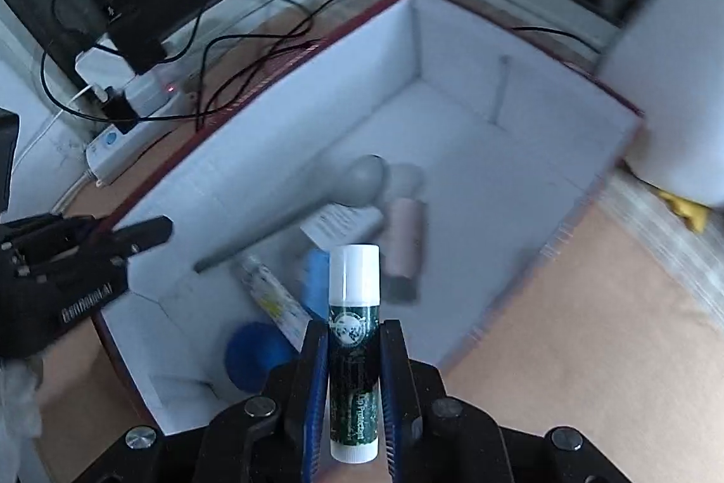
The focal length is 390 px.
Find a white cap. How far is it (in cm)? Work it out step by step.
Location: (352, 264)
Opposite edges: (354, 244), (354, 305)
Apparent size = 305 − 244 = 61 px
Physical size ≈ 1.8 cm
Depth = focal length × physical size ÷ apparent size = 390 × 1.8 ÷ 61 = 11.5 cm
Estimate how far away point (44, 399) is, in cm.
25.9
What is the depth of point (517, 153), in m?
0.285
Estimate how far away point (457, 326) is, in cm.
24.3
